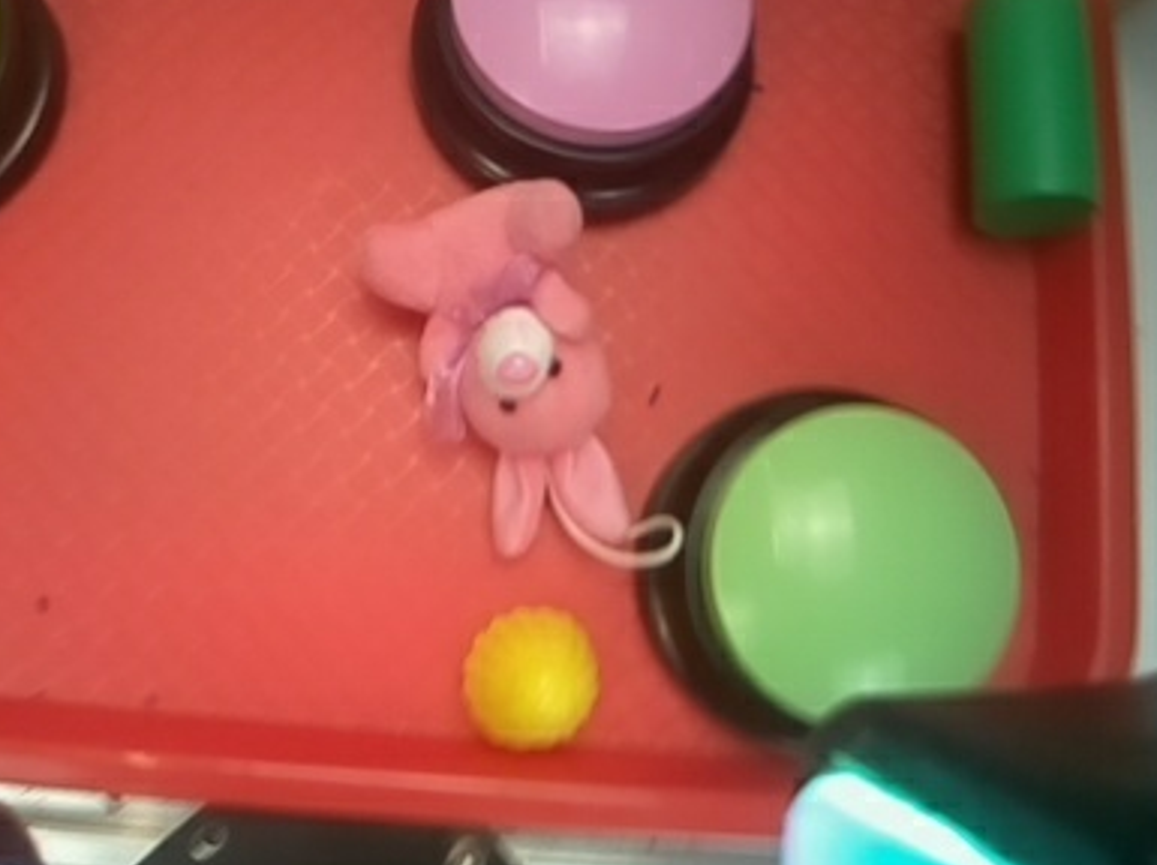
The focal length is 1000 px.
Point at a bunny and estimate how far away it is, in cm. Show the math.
Location: (509, 355)
Edges: (458, 201), (559, 522)
Apparent span = sqrt((559 - 458)**2 + (522 - 201)**2) = 337 px
Real span ~ 9.0 cm
Distance from the camera = focal length * real span / apparent span = 1000 * 9.0 / 337 = 26.7 cm
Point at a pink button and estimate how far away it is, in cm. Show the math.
Location: (593, 16)
Edges: (449, 3), (752, 3)
Apparent span = 752 - 449 = 303 px
Real span ~ 8.0 cm
Distance from the camera = focal length * real span / apparent span = 1000 * 8.0 / 303 = 26.4 cm
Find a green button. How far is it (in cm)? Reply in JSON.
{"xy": [854, 554], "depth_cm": 23.3}
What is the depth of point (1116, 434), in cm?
26.1
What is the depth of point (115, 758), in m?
0.252
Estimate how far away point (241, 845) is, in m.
0.255
